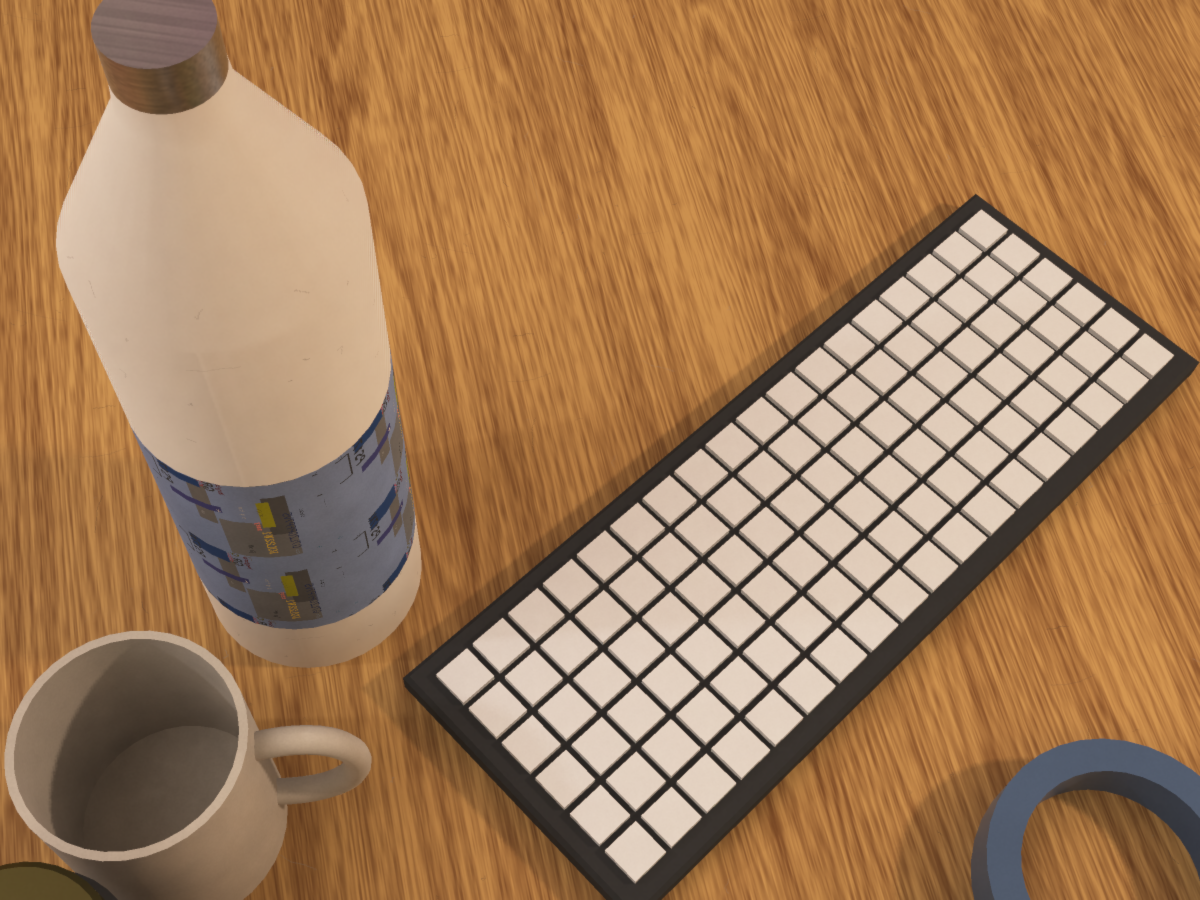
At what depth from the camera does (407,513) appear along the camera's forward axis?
58.3cm

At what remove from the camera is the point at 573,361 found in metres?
0.698

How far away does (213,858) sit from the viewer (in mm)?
525

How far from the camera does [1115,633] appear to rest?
0.642 meters

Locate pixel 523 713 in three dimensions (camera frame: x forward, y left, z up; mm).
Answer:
(599, 30, -102)

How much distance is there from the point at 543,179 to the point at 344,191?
0.322 meters

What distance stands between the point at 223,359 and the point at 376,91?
0.382m

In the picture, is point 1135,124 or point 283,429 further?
point 1135,124

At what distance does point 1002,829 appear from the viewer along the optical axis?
575 mm

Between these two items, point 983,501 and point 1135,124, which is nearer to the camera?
point 983,501

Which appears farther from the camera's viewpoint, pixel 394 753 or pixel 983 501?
pixel 983 501

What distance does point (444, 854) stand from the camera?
58.7cm

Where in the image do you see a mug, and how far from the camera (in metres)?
(158,766), 0.596 metres

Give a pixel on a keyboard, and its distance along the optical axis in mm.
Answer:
(794, 550), 637 mm

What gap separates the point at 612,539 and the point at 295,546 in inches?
6.06

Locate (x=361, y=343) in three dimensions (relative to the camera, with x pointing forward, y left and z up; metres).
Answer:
(0.463, 0.071, 0.032)

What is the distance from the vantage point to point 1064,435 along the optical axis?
0.668 meters

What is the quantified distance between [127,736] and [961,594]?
336 mm

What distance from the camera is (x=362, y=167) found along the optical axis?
2.456 ft
